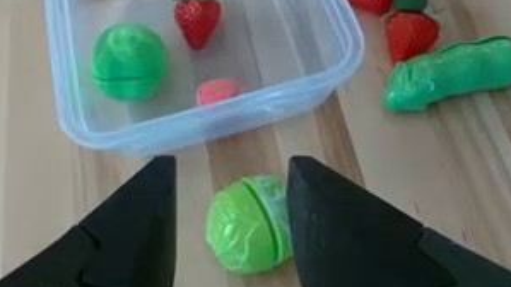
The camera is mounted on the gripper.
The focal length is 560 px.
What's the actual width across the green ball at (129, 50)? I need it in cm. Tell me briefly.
Width-wise, the green ball at (129, 50) comes in at 4.7 centimetres.
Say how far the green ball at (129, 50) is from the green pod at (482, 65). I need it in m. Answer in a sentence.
A straight line from the green ball at (129, 50) to the green pod at (482, 65) would be 0.211 metres long.
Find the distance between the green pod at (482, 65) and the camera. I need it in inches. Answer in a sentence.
Looking through the camera, the green pod at (482, 65) is about 12.6 inches away.
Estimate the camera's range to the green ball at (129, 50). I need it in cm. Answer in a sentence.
The green ball at (129, 50) lies at roughly 34.9 centimetres from the camera.
